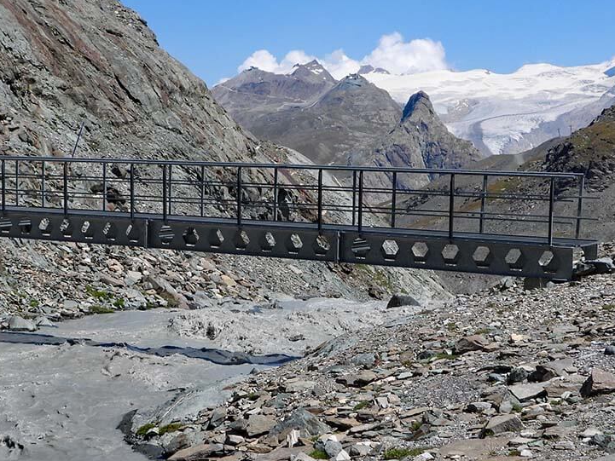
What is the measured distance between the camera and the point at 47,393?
60.3 feet

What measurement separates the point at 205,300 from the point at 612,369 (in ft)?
68.2

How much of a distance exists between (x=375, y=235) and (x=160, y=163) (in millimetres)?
6146

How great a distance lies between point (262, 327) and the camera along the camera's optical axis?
25.0 meters

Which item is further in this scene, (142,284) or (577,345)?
(142,284)

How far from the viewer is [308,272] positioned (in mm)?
39785

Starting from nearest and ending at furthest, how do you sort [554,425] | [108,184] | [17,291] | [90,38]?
[554,425], [17,291], [108,184], [90,38]

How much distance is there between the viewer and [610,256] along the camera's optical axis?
64.9 ft

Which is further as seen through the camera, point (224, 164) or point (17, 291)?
point (17, 291)

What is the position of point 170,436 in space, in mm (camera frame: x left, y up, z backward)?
(2365, -3561, -15333)

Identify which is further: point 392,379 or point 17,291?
point 17,291

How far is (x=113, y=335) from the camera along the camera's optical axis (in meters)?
24.1

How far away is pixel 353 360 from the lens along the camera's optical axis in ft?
54.3

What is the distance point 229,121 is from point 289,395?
39.8 meters

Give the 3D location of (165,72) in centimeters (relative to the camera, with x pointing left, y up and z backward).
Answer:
(781, 875, -4930)

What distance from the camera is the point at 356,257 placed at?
20888mm

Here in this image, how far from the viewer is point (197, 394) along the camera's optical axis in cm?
1684

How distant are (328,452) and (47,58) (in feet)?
117

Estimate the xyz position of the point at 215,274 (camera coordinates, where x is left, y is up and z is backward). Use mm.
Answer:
(3514, -1693, -34146)

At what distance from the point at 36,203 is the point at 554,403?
1051 inches

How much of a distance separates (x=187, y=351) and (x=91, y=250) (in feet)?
32.6

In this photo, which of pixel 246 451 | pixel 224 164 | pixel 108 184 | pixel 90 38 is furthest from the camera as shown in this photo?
pixel 90 38

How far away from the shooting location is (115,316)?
89.6ft
